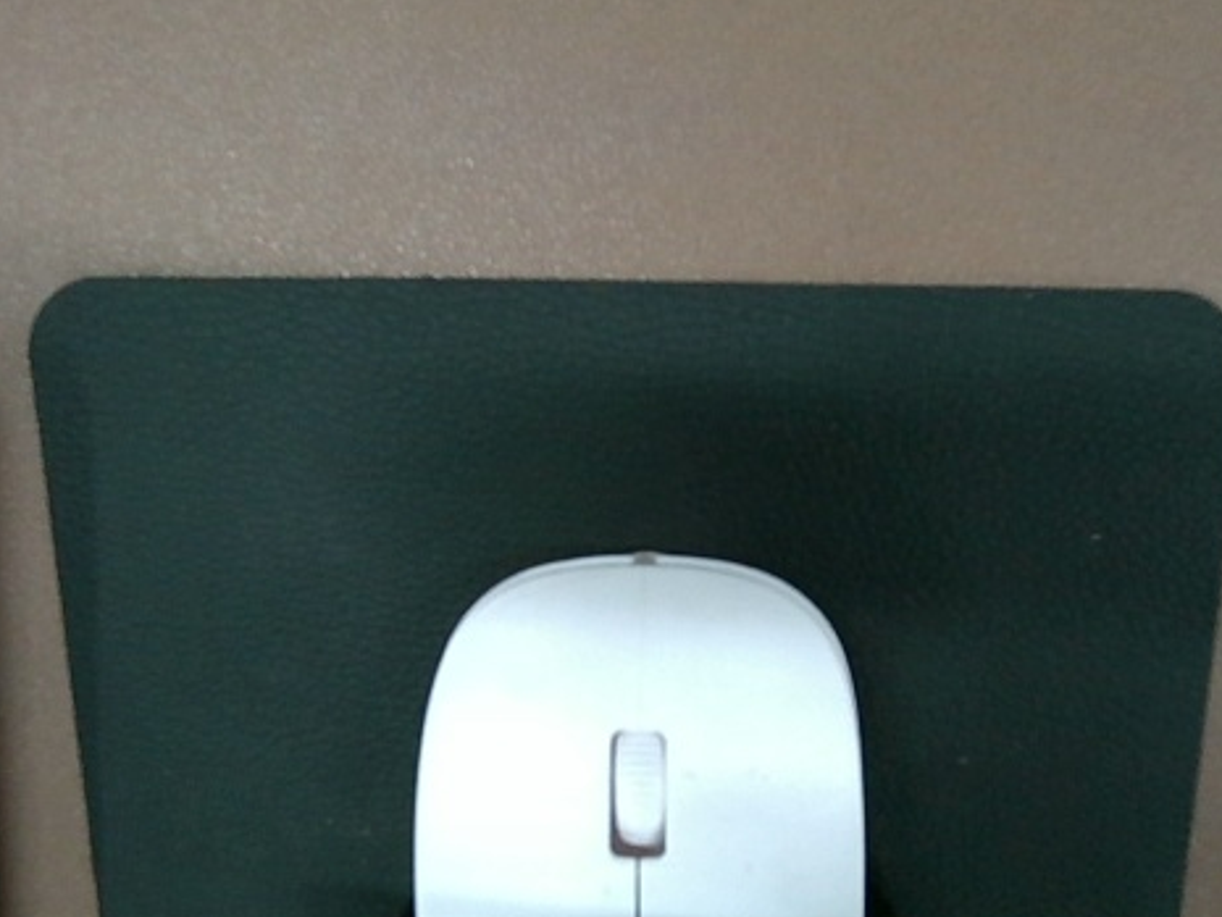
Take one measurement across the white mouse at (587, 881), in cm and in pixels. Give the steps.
Physical size ≈ 5.8 cm
Opposite edges: (416, 881), (863, 881)
Size in pixels = 863 - 416 = 447 px
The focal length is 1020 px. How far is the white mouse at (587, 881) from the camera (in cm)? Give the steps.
Distance = focal length × physical size / size in pixels = 1020 × 5.8 / 447 = 13.2 cm
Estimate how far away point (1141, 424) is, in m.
0.135
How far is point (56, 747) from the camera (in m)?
0.145
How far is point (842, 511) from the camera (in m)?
0.138
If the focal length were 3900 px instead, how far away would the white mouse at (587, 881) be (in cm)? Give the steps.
Distance = focal length × physical size / size in pixels = 3900 × 5.8 / 447 = 50.6 cm
